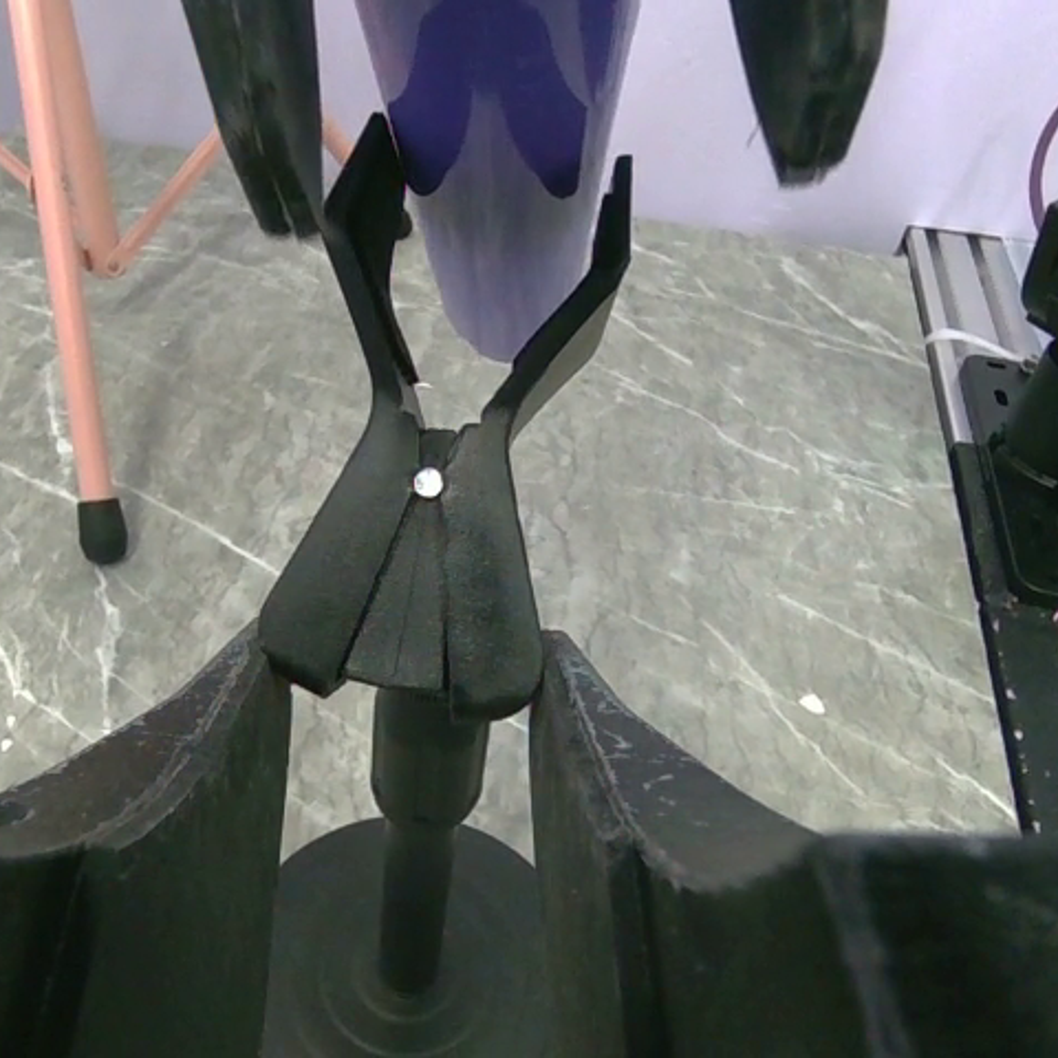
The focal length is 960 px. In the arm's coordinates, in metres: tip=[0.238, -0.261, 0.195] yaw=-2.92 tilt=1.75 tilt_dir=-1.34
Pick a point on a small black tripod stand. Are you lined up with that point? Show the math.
Small black tripod stand: at (400, 611)
Going straight down, the gripper lands at: (419, 646)
Error right in the image ≈ -0.002 m
Error up in the image ≈ -0.009 m (as if seen from straight overhead; perspective puts the point's pixel above the landing spot)
Image right, in the arm's axes = (cos(yaw), sin(yaw)) = (cos(-2.92), sin(-2.92)) = (-0.976, -0.220)
Image up, in the arm's axes = (-sin(yaw), cos(yaw)) = (0.220, -0.976)
Move = error right × image right + error up × image up = -0.002 × (-0.976, -0.220) + (-0.009) × (0.220, -0.976) = (0.000, 0.009) m
Goal = tip + move = (0.238, -0.261) + (0.000, 0.009) = (0.238, -0.252) m
Distance to move = √(0.000² + 0.009²) = 0.009 m
Lined up (within 0.02 m)? 0.009 < 0.02, so yes
